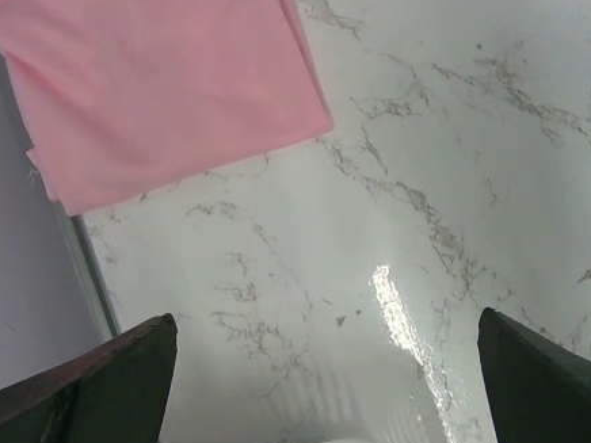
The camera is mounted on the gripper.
Question: Estimate the true distance between the spot at x=533, y=416 and the spot at x=34, y=422.
Answer: 3.6 inches

Question: Can you tell how far the spot at x=533, y=416 is from the camera?
Answer: 4.1 inches

Question: Need to know the nearer one: the spot at x=53, y=258 or the spot at x=34, y=422.
Answer: the spot at x=34, y=422

Question: Between the spot at x=129, y=114 and the spot at x=53, y=258, what's the distance?
Answer: 6.1 inches

Question: Estimate the distance from the camera to the spot at x=35, y=2.
Answer: 15.6 inches

Question: Next, the distance between the spot at x=41, y=338 and the spot at x=35, y=2.
Answer: 9.8 inches

Question: Compute the depth of the spot at x=41, y=338 in camera coordinates.
Answer: 16.6 inches

